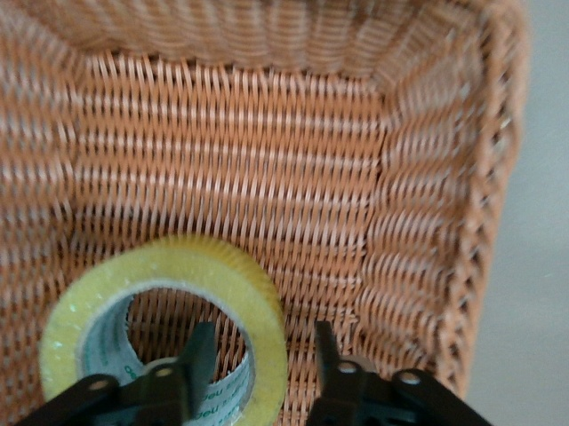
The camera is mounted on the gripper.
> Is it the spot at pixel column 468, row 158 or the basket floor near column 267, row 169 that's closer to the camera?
It's the spot at pixel column 468, row 158.
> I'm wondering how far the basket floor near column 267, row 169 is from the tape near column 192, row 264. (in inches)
Somewhere around 2.9 inches.
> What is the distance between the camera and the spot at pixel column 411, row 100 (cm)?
About 17.1 centimetres from the camera.
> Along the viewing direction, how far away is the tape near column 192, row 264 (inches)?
6.0 inches or so.
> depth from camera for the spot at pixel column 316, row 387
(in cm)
The camera is 21.3 centimetres from the spot at pixel column 316, row 387.
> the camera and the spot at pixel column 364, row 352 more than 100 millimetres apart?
Yes.
